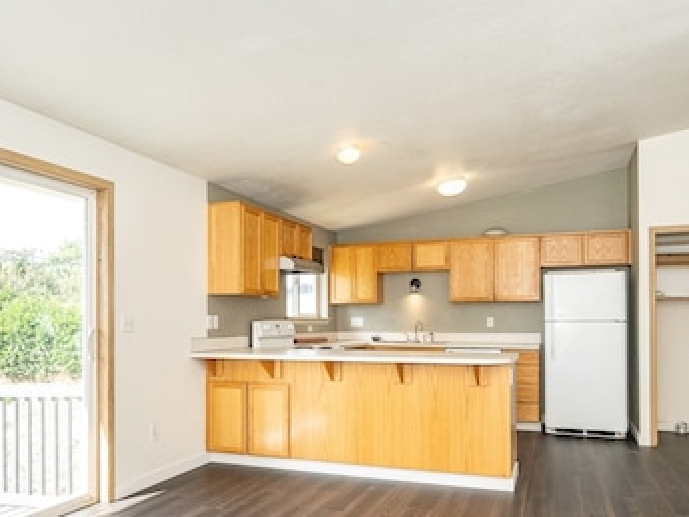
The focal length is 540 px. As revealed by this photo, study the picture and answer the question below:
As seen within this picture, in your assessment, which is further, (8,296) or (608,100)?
(608,100)

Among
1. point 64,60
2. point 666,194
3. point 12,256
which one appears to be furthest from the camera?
point 666,194

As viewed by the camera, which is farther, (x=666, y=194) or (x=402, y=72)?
(x=666, y=194)

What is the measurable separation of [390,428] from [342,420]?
1.30 feet

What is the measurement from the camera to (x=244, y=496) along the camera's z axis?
12.0 feet

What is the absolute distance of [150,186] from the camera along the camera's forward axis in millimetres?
4142

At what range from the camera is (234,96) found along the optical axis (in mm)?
3287

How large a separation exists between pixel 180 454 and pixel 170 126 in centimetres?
254

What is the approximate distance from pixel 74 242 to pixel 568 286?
466cm

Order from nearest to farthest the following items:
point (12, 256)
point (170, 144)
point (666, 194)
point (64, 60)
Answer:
point (64, 60), point (12, 256), point (170, 144), point (666, 194)

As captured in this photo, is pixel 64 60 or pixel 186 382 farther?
pixel 186 382

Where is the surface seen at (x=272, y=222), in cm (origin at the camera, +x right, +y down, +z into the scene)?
(-69, -33, 522)

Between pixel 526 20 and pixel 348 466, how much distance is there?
3266 millimetres

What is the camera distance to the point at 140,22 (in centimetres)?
245

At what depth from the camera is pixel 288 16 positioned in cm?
255

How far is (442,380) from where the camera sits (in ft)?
13.1

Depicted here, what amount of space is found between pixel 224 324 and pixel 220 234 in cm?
85

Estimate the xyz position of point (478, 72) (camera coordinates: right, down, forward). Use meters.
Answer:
(0.81, -1.12, 3.44)

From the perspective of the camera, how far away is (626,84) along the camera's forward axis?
4.03 metres

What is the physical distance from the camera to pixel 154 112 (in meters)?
3.39

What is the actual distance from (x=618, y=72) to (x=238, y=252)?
3.10 meters

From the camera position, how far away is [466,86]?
3.61m

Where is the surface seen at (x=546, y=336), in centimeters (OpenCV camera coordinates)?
(213, 84, 576)
